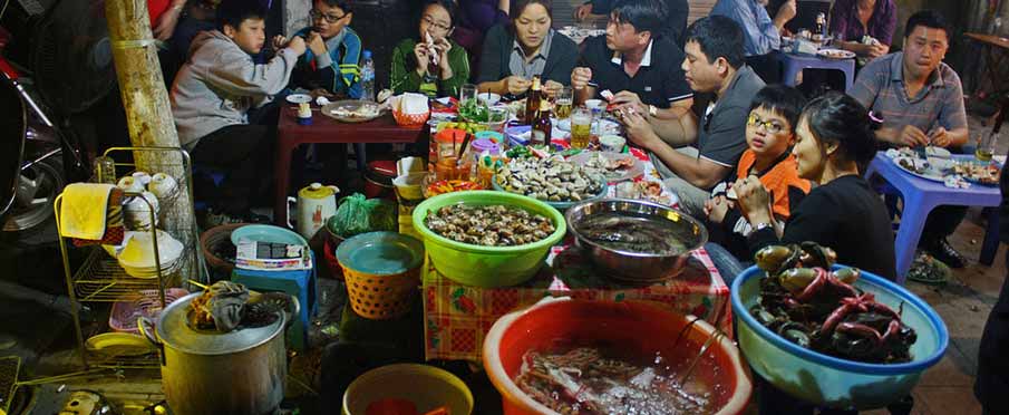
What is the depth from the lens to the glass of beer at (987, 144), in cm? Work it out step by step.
Opposite edges: (991, 127), (983, 161)
Real size across the view ≈ 21.3 cm
Size in the image = √((991 - 983)² + (161 - 127)²) = 35 px
Focal length ≈ 710 px
Distance from the camera = focal length × real size / size in the image = 710 × 21.3 / 35 = 432.1 cm
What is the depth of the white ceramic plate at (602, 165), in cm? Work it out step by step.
Opposite edges: (568, 157), (644, 167)
Real size across the view ≈ 37.5 cm
Size in the image = √((644 - 568)² + (167 - 157)²) = 77 px
Distance from the camera = focal length × real size / size in the image = 710 × 37.5 / 77 = 345.8 cm
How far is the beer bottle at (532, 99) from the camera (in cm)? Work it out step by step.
Opposite edges: (538, 75), (527, 123)
Real size across the view ≈ 29.2 cm
Size in the image = √((538 - 527)² + (123 - 75)²) = 49 px
Distance from the camera = focal length × real size / size in the image = 710 × 29.2 / 49 = 423.1 cm
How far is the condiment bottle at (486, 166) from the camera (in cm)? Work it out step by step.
Opposite edges: (486, 138), (486, 188)
Real size across the view ≈ 23.4 cm
Size in the image = 188 - 138 = 50 px
Distance from the camera = focal length × real size / size in the image = 710 × 23.4 / 50 = 332.3 cm
